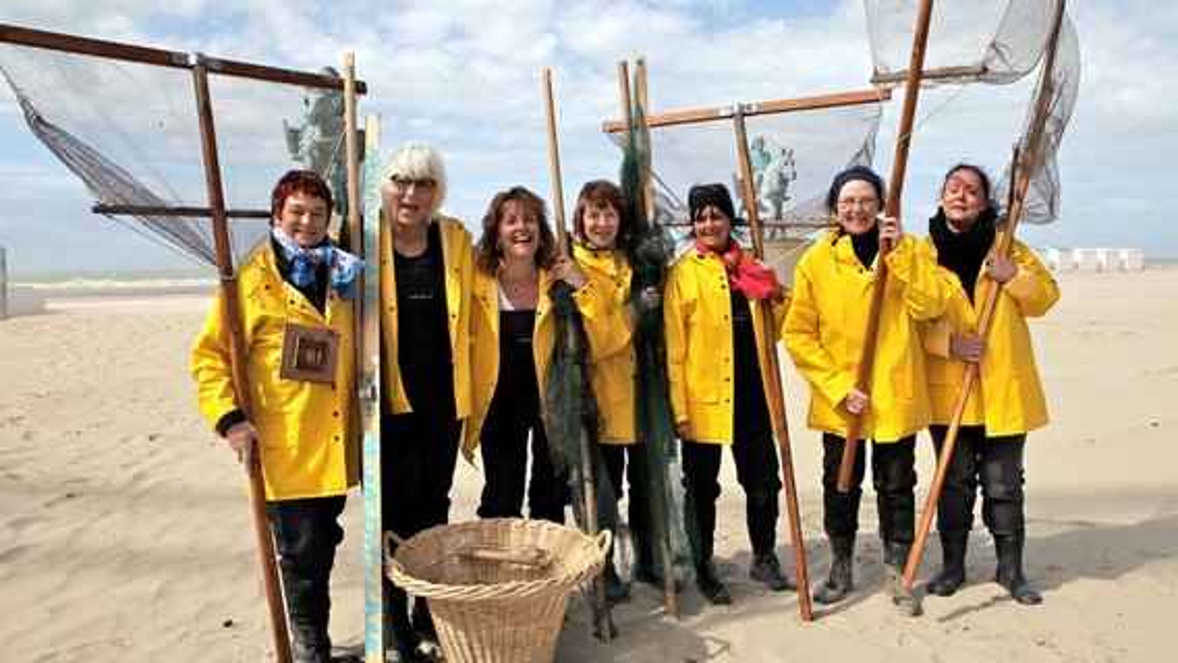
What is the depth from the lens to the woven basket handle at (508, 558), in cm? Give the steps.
Edges: (455, 552), (550, 560)
Real span across the view ≈ 35.8 cm
Apparent span = √((550 − 455)² + (560 − 552)²) = 95 px
Focal length ≈ 880 px
Depth = focal length × real span / apparent span = 880 × 35.8 / 95 = 331.6 cm
